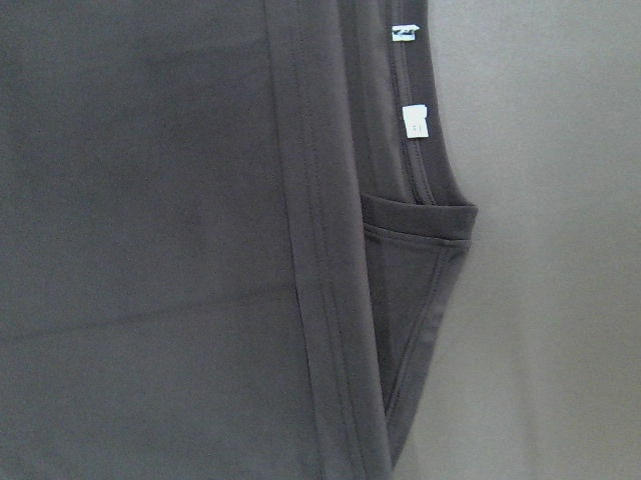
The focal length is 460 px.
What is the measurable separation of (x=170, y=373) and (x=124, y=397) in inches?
1.22

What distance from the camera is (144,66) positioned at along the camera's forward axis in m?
0.291

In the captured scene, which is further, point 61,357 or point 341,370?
point 61,357

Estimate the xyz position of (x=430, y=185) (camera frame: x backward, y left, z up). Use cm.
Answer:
(-25.7, -6.0, 2.9)

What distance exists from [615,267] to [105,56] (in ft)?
1.065

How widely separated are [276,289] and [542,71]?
19.2cm

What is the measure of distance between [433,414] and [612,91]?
0.200 metres

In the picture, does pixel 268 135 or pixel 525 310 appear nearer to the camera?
pixel 525 310

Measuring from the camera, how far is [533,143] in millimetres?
254

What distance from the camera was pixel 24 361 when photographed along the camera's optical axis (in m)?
0.278

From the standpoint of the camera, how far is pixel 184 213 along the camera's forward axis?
0.275 metres

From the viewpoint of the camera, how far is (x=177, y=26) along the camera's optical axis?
29.1 centimetres

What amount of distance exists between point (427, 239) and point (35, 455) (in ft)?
0.852

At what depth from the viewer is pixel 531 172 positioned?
0.252 m

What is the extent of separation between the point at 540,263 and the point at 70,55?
313 mm

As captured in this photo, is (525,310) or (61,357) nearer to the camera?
(525,310)

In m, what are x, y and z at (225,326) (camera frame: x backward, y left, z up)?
(-0.264, 0.055, -0.050)

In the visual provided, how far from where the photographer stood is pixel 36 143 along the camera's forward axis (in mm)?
295

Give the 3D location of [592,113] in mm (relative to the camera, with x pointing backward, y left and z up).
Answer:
(-251, -147, 68)

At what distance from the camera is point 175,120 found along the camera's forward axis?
0.283 metres

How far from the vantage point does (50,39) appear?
0.994ft
